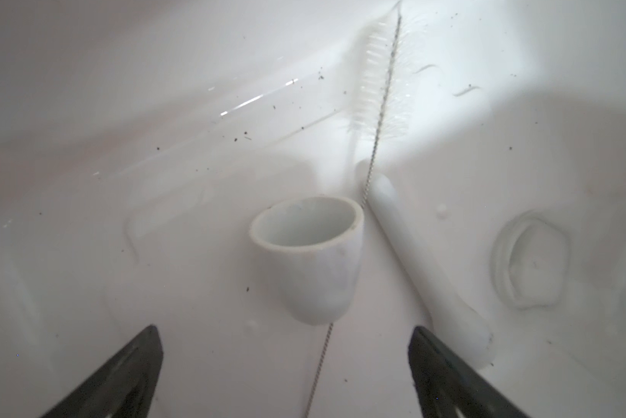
Only counting the approach direction, the white pestle located at [462, 329] is forward of the fingertip plane by 2.5 cm.
The side of the gripper that the white pestle located at [462, 329] is on is the right.
